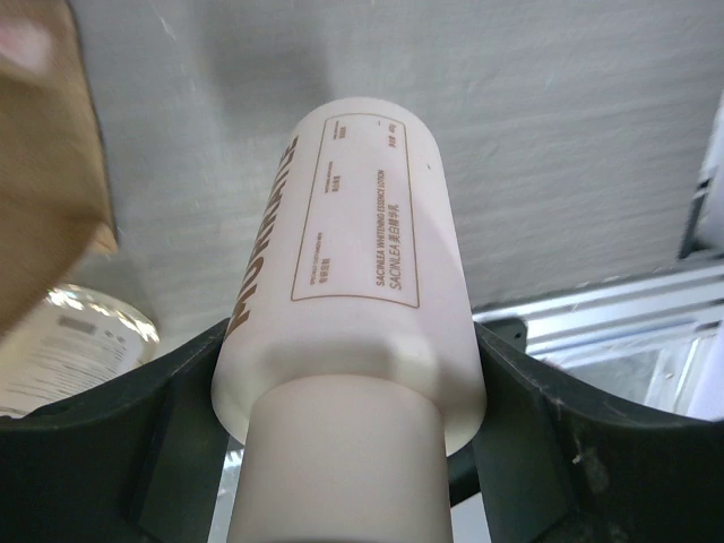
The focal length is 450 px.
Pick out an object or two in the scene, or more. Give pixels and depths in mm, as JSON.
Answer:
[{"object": "cream bottle", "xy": [350, 284], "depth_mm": 103}]

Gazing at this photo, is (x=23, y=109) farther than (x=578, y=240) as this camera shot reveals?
No

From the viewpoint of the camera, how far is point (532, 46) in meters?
0.28

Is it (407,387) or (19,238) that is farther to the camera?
(19,238)

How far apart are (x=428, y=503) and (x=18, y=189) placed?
29.0 cm

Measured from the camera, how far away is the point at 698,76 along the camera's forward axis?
12.26 inches

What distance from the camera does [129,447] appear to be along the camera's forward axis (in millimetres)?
78

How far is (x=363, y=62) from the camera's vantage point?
0.902ft

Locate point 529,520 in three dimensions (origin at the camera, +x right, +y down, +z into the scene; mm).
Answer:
(34, 47, 85)

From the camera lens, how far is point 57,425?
0.06m

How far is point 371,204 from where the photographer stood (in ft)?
0.42

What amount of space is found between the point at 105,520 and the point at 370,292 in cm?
6.5

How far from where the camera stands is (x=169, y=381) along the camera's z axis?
9.5 cm

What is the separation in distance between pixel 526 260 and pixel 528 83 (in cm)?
14.0

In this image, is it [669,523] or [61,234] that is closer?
[669,523]

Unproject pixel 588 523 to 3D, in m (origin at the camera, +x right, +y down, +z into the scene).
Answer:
(0.035, 0.037, 0.067)

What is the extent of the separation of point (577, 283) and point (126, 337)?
36.7 centimetres

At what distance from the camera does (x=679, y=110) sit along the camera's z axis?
1.058ft
